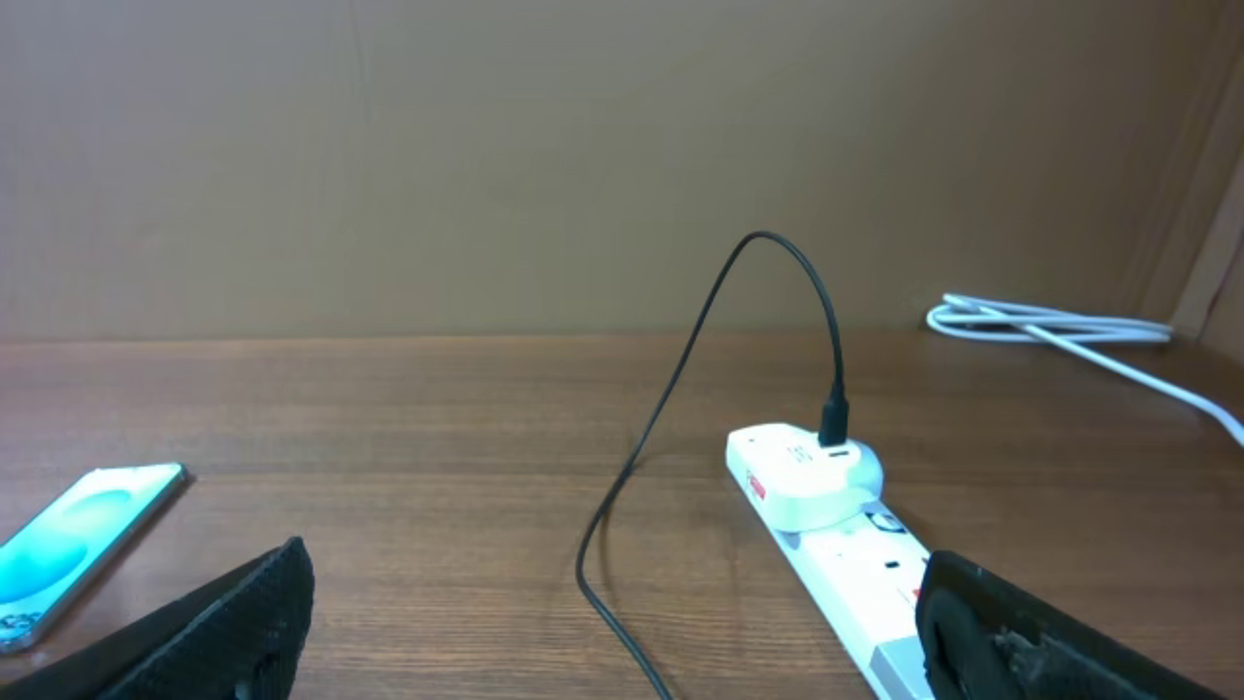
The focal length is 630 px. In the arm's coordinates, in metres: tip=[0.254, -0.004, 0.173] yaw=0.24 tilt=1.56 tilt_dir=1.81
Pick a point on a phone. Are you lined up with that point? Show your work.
Phone: pixel (59, 553)
Going straight down, the gripper lands: below the picture
Gap right in the picture ≈ -0.323 m
Gap up in the picture ≈ 0.198 m
Picture right, in the arm's axes = (cos(yaw), sin(yaw)) = (cos(0.24), sin(0.24)) = (0.971, 0.238)
Picture up, in the arm's axes = (-sin(yaw), cos(yaw)) = (-0.238, 0.971)
Move = gap right × picture right + gap up × picture up = -0.323 × (0.971, 0.238) + 0.198 × (-0.238, 0.971) = (-0.361, 0.115) m
Target = tip + move = (0.254, -0.004) + (-0.361, 0.115) = (-0.107, 0.111) m
Distance to move = √((-0.361)² + 0.115²) = 0.379 m
Lined up (within 0.02 m)? 0.379 ≥ 0.02, so no
